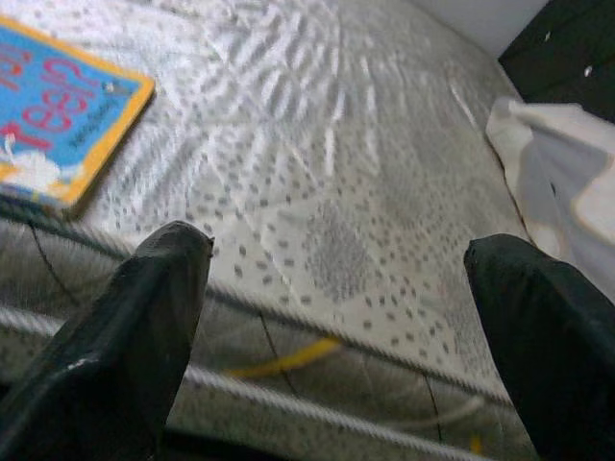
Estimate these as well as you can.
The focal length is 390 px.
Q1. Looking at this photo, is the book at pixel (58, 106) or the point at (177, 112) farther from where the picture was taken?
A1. the point at (177, 112)

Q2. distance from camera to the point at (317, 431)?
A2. 32.8 cm

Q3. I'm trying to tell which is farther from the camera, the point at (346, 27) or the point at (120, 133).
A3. the point at (346, 27)

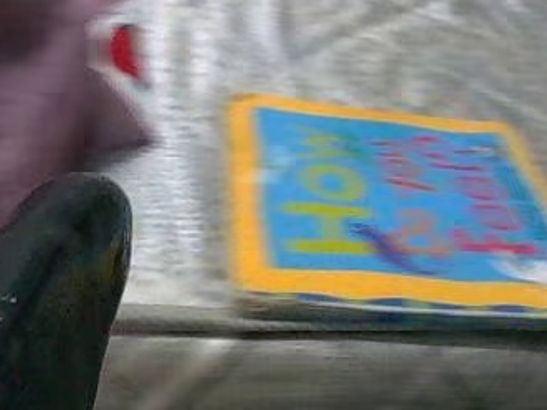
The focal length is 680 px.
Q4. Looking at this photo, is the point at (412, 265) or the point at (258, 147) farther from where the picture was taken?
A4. the point at (258, 147)

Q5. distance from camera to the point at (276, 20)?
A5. 50.3 cm

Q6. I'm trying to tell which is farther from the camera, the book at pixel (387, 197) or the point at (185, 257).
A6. the book at pixel (387, 197)

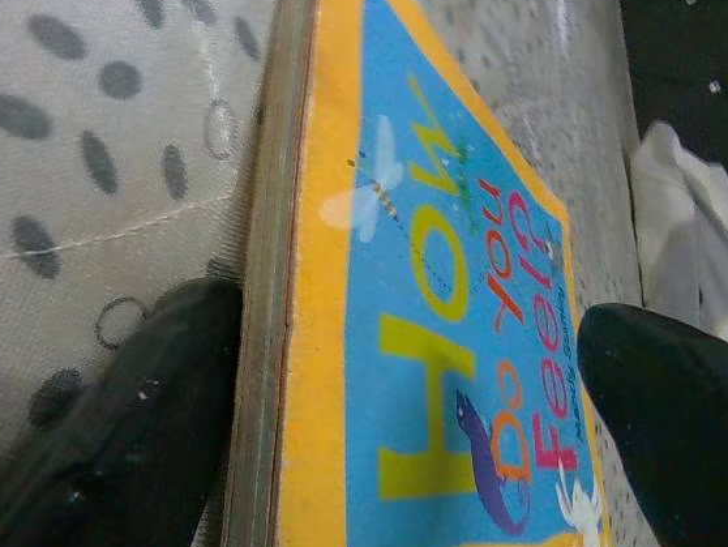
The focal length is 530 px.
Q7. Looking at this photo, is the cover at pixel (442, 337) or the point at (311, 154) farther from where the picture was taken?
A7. the cover at pixel (442, 337)

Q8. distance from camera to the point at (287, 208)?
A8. 9.4 cm

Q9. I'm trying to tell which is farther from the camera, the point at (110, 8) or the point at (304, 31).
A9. the point at (304, 31)

